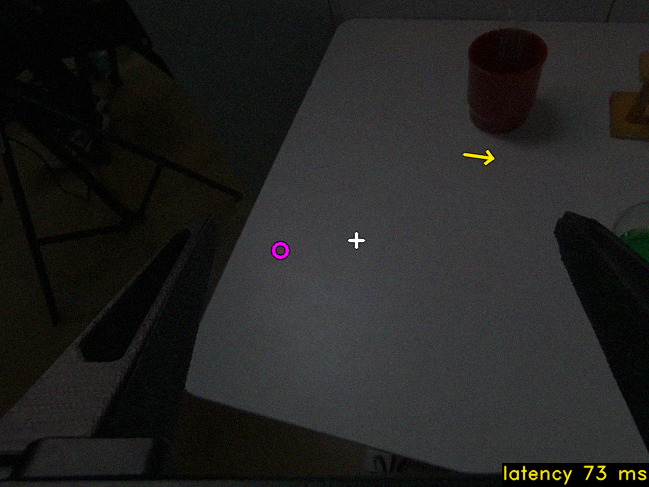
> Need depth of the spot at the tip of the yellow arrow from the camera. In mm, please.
492
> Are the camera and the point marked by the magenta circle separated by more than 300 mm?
Yes.
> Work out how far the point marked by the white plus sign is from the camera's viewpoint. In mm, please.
481
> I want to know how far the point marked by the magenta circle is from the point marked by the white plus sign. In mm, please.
88
